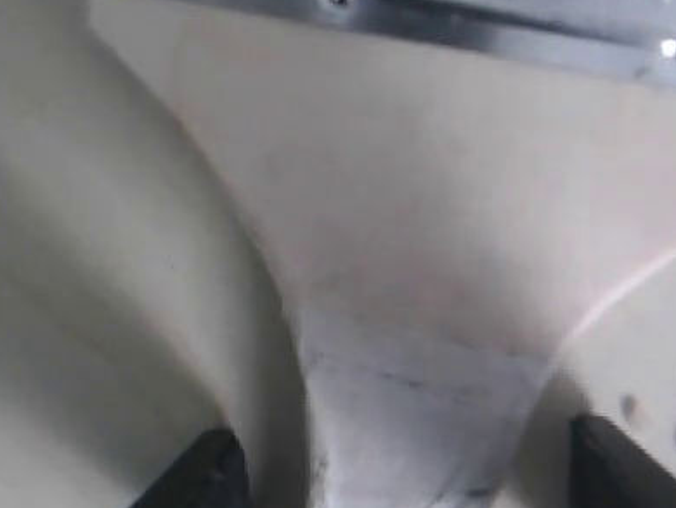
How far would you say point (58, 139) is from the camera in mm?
116

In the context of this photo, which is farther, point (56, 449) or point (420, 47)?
point (56, 449)

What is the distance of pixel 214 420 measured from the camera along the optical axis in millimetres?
125

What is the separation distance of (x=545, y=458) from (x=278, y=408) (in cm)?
3.9

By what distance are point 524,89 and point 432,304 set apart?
0.095 feet

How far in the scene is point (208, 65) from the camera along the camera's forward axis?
101 millimetres

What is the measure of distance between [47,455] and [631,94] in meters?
0.095

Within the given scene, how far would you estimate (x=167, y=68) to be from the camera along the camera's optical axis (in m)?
0.102

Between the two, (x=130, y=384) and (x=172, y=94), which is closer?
(x=172, y=94)

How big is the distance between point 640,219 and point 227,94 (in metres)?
0.052

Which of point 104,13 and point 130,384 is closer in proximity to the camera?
point 104,13

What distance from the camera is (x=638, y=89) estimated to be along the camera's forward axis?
0.322ft

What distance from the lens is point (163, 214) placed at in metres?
0.118

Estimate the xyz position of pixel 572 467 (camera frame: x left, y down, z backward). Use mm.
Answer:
(-33, 30, -119)

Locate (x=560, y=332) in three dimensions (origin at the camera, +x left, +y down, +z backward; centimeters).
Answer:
(-2.9, 1.0, -10.8)

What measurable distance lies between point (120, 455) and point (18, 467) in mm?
15

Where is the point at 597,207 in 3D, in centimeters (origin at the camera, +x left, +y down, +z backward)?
(-3.2, -0.6, -10.3)

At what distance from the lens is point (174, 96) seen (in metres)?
0.103

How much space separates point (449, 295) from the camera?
10.8cm

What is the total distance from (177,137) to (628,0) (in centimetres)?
5.9

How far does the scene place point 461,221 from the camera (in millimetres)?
105
